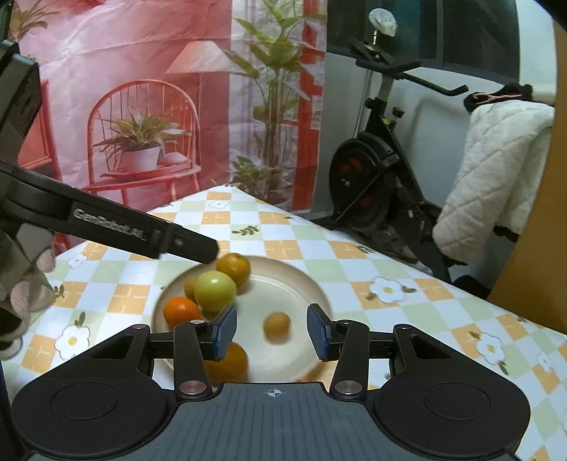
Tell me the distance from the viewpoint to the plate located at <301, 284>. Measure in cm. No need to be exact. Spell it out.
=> Thirty-three centimetres
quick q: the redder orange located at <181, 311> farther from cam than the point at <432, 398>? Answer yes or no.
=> Yes
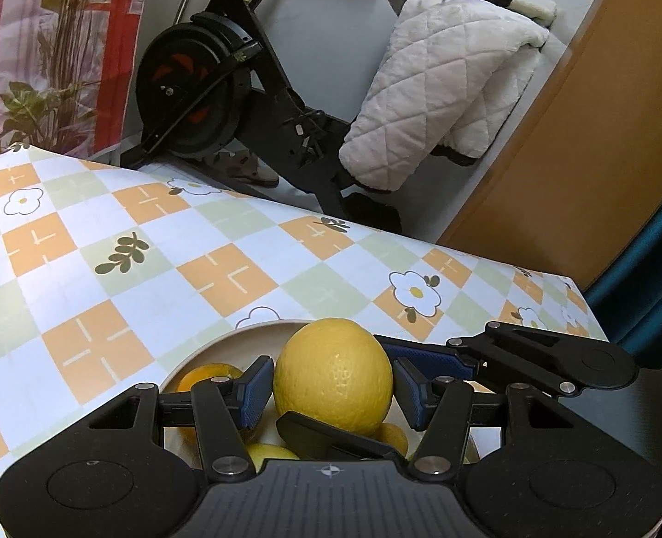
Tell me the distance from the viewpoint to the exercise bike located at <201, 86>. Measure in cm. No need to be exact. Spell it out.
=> Eighty-eight centimetres
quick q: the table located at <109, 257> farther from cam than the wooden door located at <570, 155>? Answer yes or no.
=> No
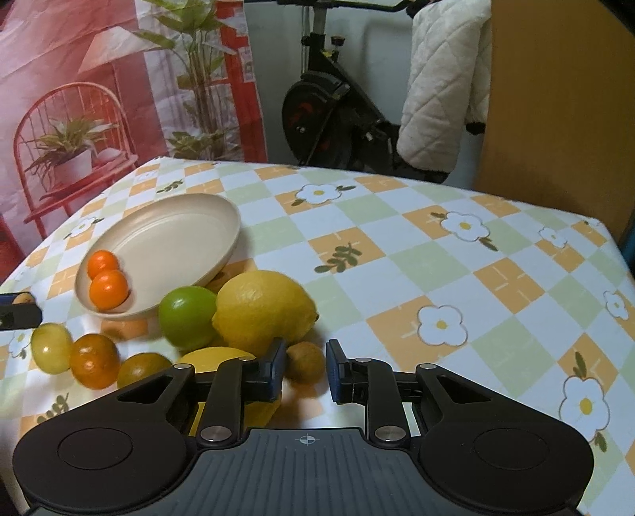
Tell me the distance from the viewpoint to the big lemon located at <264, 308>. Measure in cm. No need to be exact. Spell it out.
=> Seventeen centimetres
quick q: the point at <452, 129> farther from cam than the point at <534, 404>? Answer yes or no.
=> Yes
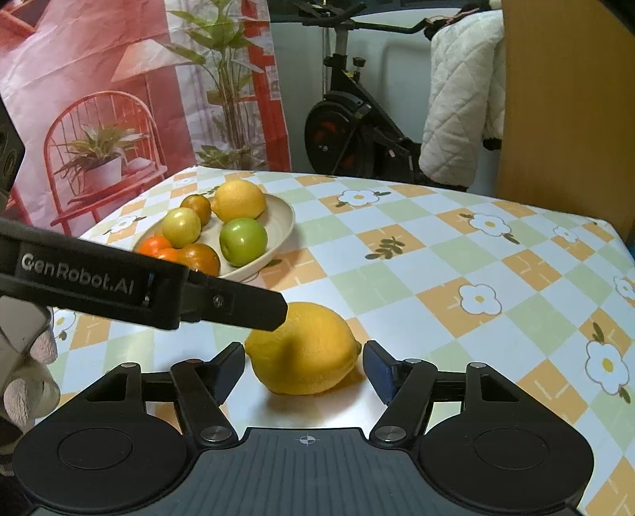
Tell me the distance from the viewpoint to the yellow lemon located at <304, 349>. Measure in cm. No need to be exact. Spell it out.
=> Fourteen centimetres
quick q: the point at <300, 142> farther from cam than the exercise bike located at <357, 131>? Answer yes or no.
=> Yes
